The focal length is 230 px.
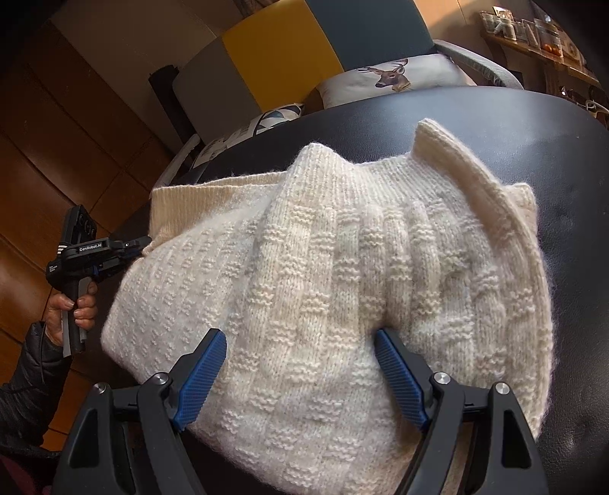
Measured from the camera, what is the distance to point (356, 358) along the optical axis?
98 millimetres

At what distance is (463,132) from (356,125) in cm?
14.8

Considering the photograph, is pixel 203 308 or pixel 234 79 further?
pixel 234 79

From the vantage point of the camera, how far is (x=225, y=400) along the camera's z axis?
9.9cm

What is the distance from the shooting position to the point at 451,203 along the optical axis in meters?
0.11

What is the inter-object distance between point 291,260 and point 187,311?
0.09 m

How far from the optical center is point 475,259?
8.6cm

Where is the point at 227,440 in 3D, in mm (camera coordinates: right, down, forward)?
(-37, 91, 92)

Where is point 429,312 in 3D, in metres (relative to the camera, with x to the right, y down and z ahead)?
(0.058, 0.021, 0.093)

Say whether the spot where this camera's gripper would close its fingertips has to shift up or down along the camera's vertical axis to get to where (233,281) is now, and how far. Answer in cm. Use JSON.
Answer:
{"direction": "up", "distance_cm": 2.6}

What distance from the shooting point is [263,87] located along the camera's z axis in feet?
2.37

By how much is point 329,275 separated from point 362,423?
0.244 ft

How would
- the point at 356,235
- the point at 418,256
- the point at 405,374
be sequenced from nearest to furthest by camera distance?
the point at 405,374
the point at 418,256
the point at 356,235

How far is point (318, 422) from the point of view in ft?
0.29

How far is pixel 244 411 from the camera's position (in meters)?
0.10

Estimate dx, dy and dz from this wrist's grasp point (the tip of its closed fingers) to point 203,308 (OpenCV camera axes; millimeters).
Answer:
(-65, -8, 16)

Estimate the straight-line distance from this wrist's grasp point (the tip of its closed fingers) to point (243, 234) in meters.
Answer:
0.08

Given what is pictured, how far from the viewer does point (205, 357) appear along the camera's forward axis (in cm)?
8.6

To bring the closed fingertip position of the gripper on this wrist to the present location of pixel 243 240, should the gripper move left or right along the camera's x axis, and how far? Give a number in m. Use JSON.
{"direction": "left", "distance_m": 0.042}

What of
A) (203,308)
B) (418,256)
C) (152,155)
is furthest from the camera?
(152,155)

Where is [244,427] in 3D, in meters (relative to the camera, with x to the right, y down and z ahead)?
(-0.027, 0.079, 0.092)

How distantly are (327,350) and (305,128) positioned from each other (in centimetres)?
36.1

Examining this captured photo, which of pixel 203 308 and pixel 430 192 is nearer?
pixel 430 192

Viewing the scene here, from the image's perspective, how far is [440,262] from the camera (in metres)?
0.10

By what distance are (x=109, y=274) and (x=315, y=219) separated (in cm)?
36.0

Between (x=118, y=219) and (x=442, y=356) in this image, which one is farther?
(x=118, y=219)

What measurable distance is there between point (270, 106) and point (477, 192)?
0.95 metres
